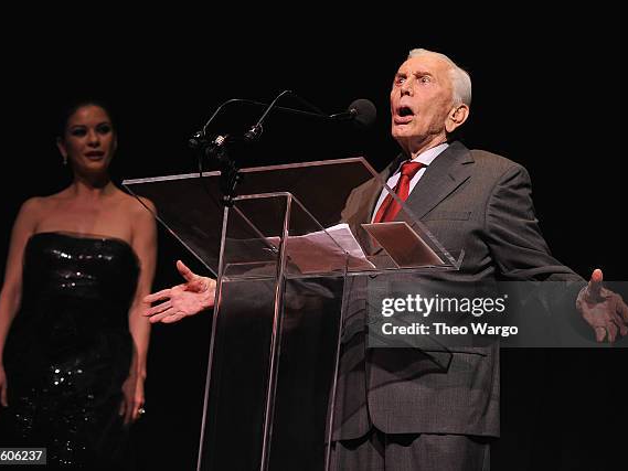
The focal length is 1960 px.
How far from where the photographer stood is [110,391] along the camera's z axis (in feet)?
25.6

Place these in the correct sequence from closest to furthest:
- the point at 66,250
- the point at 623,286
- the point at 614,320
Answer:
1. the point at 614,320
2. the point at 623,286
3. the point at 66,250

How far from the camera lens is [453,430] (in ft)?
14.6

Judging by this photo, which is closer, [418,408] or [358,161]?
[358,161]

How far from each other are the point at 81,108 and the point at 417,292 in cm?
405

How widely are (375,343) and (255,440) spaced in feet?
2.60

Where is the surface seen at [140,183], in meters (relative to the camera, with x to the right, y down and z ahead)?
(-0.36, -0.11, 4.07)

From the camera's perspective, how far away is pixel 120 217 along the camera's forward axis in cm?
827

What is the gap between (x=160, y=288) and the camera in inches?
326

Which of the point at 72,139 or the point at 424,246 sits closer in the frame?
the point at 424,246

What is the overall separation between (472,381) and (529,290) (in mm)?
398

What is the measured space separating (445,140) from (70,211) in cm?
306

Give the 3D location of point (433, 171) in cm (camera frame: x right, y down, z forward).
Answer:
(31, -16, 505)

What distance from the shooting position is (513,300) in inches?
195

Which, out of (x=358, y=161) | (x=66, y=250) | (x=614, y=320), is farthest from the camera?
(x=66, y=250)

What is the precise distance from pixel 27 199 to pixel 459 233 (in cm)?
388

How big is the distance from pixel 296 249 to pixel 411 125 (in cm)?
138

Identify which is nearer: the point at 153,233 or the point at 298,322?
the point at 298,322

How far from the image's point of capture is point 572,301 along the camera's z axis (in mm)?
4623

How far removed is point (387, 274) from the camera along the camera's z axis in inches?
173

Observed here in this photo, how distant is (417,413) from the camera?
14.8ft

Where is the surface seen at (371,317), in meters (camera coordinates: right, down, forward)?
(0.13, 0.19, 4.51)

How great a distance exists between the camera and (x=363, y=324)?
4.57 m
